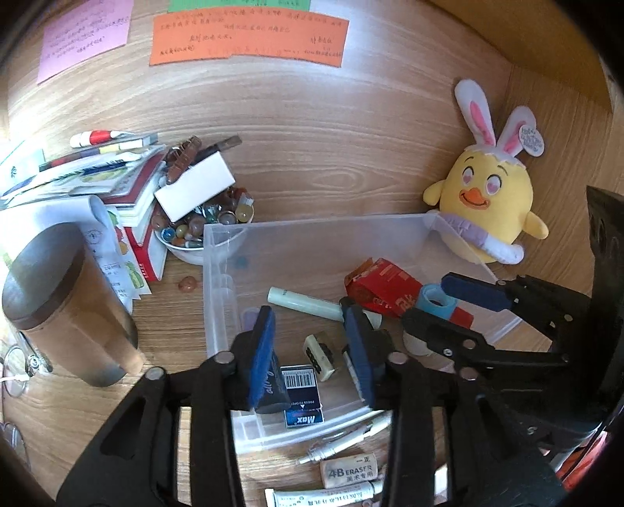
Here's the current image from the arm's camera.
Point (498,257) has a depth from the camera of 23.9 cm.
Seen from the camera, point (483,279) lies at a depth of 20.3 cm.
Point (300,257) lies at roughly 23.5 cm from the camera.
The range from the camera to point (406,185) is 35.4 cm.
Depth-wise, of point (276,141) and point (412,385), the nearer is point (412,385).
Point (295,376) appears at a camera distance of 16.5 cm.
